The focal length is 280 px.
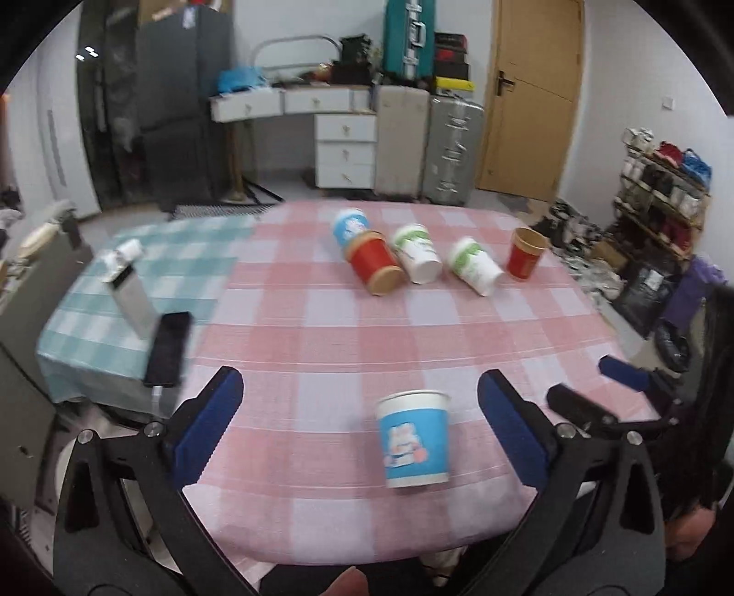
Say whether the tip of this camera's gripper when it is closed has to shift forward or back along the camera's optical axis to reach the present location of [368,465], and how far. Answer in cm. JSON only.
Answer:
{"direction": "forward", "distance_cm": 11.2}

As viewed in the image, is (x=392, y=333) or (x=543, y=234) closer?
(x=392, y=333)

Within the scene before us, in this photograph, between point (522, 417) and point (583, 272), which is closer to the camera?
point (522, 417)

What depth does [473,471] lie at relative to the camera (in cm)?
23.1

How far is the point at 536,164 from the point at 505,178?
15.36 inches

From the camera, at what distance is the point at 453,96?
55.16 inches

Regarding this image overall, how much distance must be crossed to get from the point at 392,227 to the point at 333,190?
1371mm

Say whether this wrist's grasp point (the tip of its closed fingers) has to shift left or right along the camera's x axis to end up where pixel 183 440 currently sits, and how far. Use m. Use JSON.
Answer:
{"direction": "left", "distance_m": 0.051}

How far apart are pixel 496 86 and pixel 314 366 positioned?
8.206 feet

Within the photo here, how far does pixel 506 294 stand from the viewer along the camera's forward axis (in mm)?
449

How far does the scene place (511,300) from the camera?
1.434 feet

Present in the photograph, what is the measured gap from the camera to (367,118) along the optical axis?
1.432 m

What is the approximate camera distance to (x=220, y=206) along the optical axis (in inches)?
65.10

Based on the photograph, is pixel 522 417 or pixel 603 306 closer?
pixel 522 417

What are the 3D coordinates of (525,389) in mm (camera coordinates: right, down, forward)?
(216, 128, 305)

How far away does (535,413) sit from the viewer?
0.074 meters

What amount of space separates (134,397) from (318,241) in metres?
0.489

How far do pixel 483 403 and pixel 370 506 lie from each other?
0.191 meters

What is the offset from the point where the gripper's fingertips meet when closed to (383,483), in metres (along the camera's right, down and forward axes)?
(0.023, 0.152, 0.096)

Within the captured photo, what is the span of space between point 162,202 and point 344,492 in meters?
2.191

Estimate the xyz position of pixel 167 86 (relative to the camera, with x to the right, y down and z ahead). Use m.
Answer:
(-1.195, -1.268, 1.082)

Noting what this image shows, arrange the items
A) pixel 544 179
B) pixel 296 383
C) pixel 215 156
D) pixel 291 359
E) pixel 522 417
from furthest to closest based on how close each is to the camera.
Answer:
1. pixel 544 179
2. pixel 215 156
3. pixel 291 359
4. pixel 296 383
5. pixel 522 417

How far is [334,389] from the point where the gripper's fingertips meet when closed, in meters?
0.197

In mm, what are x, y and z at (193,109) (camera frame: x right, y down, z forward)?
(-1020, -1114, 1234)

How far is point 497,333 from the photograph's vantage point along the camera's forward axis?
0.379 metres

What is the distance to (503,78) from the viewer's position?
160.4 centimetres

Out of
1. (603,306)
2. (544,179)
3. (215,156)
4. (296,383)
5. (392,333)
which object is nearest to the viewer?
(296,383)
